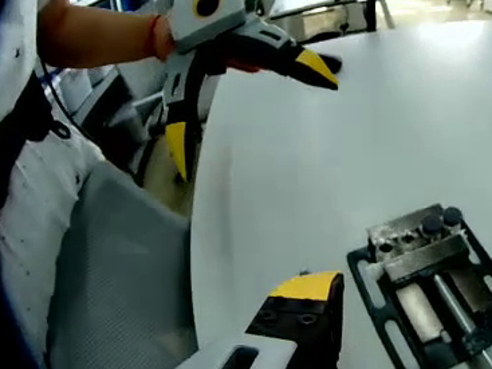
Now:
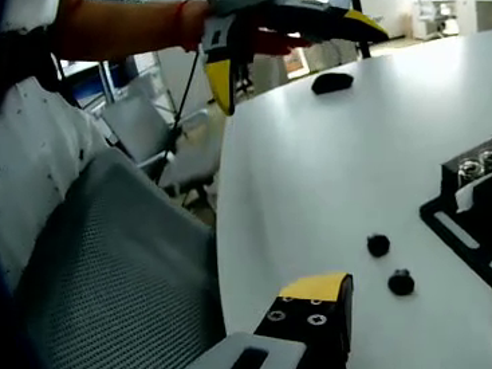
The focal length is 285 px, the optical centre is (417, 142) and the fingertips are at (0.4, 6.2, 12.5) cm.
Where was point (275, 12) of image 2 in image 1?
[233, 45]
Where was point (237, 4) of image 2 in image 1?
[196, 41]
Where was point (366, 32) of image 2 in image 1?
[314, 77]
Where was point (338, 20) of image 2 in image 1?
[291, 61]
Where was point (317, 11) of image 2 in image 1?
[272, 47]
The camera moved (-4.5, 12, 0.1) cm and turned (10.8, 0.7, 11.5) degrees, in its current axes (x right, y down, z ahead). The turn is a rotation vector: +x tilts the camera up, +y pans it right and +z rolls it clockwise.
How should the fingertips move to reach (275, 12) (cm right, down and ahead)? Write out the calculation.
Match in image 1: (233, 45)
Lens distortion: too large to triangulate
Depth ≈ 23.3 cm
Right of the camera ≈ -13.9 cm
Down from the camera ≈ -12.7 cm
Offset = (right, down, depth) - fingertips = (-13.9, -12.7, 23.3) - (0.4, 6.2, 12.5) = (-14.3, -18.9, 10.8) cm
If I closed now, would that point be between the fingertips? no
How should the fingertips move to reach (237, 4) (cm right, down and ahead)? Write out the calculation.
Match in image 1: (196, 41)
Lens distortion: too large to triangulate
Depth ≈ 20.4 cm
Right of the camera ≈ -16.7 cm
Down from the camera ≈ -12.9 cm
Offset = (right, down, depth) - fingertips = (-16.7, -12.9, 20.4) - (0.4, 6.2, 12.5) = (-17.1, -19.1, 7.9) cm
If I closed now, would that point be between the fingertips? no
